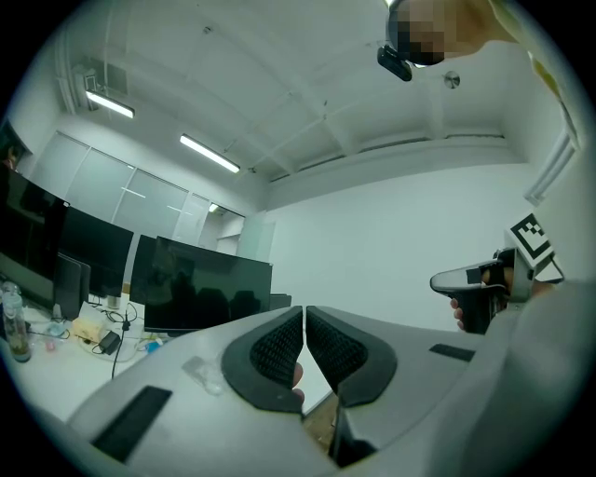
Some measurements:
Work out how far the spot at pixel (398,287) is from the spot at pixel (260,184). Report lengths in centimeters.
378.4 centimeters
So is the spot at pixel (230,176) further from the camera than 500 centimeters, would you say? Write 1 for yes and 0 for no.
0
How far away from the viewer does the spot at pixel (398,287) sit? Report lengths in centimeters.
124.2 centimeters
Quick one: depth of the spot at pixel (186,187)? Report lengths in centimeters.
229.2 centimeters
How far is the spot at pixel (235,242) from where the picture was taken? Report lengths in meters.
3.366 meters
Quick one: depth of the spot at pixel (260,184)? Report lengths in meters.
3.680 meters
